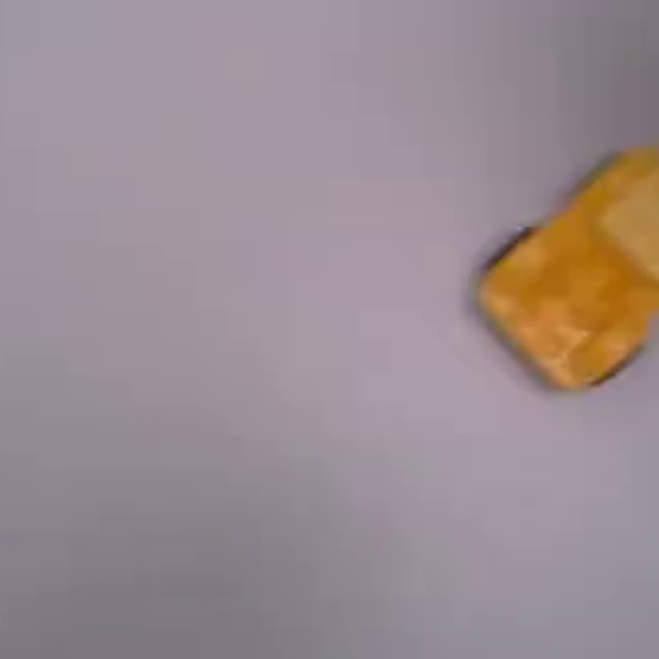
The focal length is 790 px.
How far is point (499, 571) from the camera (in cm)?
28.8
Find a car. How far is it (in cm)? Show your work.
Position in the image: (595, 274)
Edges: (556, 211), (656, 316)
Span in pixels = √((656 - 556)² + (316 - 211)²) = 145 px
True span ≈ 5.2 cm
Depth = focal length · true span / span in pixels = 790 · 5.2 / 145 = 28.3 cm
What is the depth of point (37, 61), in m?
0.337
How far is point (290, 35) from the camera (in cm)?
34.2
